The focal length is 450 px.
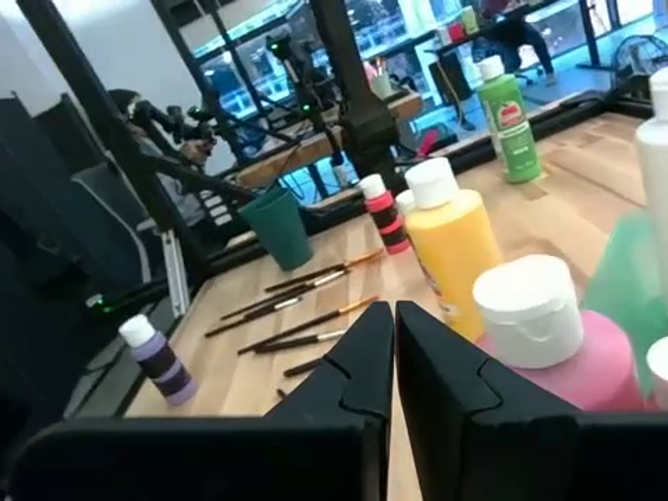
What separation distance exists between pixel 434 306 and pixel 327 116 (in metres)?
1.560

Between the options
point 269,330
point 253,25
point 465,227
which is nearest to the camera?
point 465,227

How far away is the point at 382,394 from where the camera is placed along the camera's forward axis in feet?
0.210

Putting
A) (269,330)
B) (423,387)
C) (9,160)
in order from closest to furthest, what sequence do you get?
(423,387) < (269,330) < (9,160)

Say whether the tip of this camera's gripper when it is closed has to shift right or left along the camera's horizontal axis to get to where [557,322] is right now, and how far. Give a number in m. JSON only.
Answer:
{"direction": "right", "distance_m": 0.043}

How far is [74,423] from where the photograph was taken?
0.036m

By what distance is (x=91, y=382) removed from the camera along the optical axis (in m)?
2.680

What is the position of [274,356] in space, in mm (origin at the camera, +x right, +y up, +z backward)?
(-62, -113, -486)

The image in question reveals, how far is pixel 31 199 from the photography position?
2.702 metres

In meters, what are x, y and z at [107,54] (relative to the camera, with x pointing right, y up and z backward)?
(-1.738, 1.508, -3.564)

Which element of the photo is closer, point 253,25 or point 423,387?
point 423,387

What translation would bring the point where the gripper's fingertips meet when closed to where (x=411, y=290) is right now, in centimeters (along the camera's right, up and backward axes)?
(6.6, -2.4, -37.2)

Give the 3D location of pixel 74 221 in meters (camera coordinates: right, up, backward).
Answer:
(-1.627, 0.180, -2.925)

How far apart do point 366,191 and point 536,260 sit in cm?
42.8

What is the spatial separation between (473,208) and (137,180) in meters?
0.627

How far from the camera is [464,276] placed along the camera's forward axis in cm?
27.3

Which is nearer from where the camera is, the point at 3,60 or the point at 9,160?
the point at 9,160

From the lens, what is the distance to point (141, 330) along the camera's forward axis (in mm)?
462

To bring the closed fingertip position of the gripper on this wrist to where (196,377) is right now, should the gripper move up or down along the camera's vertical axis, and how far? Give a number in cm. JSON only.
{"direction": "down", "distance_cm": 12.5}

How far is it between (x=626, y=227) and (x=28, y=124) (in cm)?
346.9

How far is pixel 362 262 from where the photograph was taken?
59.8cm

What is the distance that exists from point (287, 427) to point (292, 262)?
2.115 ft

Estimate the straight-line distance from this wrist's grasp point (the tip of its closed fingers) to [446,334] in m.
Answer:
0.024

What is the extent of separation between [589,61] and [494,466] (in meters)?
4.629

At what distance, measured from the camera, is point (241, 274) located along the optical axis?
0.765 meters

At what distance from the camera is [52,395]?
7.864ft
